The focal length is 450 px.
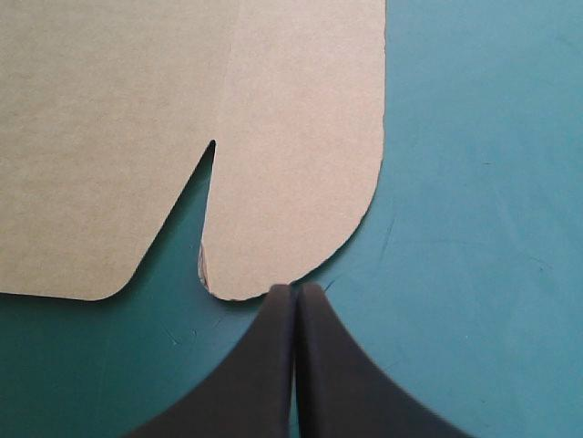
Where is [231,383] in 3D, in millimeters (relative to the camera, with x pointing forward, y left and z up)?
(73, 9, -30)

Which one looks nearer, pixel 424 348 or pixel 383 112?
pixel 424 348

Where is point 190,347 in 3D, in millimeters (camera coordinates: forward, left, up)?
(219, 48, -72)

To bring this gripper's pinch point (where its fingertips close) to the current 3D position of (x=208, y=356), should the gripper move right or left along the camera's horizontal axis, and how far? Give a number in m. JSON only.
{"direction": "left", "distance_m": 0.041}

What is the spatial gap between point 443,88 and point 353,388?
0.789 ft

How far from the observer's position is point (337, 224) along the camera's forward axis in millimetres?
240

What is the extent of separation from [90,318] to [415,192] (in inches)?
7.16

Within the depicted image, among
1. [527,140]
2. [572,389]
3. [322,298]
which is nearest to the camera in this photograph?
[322,298]

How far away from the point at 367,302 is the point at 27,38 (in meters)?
0.279

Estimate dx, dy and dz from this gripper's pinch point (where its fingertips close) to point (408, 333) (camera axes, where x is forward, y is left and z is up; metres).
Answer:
(0.095, -0.056, -0.033)

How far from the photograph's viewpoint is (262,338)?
0.089m

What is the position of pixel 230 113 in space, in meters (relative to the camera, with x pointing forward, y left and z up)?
(0.272, 0.036, 0.051)

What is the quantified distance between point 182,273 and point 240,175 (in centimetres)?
6.2

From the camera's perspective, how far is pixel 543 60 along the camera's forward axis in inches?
11.04

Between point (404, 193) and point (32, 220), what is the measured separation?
8.10 inches

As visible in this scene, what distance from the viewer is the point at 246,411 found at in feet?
0.214

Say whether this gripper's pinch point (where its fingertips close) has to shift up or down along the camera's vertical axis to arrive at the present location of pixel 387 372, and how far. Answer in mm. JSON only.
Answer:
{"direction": "down", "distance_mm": 49}

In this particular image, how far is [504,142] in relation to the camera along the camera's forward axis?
259 mm

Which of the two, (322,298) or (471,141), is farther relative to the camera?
(471,141)

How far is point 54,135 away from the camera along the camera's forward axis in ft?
0.896

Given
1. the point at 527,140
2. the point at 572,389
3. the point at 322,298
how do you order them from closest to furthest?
1. the point at 322,298
2. the point at 572,389
3. the point at 527,140

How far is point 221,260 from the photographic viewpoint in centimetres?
23.5

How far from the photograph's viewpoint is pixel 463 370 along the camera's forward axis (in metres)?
0.210

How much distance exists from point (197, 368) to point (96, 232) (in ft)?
0.302

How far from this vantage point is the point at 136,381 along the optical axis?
21.4cm

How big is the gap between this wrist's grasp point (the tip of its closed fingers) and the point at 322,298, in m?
0.017

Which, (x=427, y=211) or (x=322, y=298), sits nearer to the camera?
(x=322, y=298)
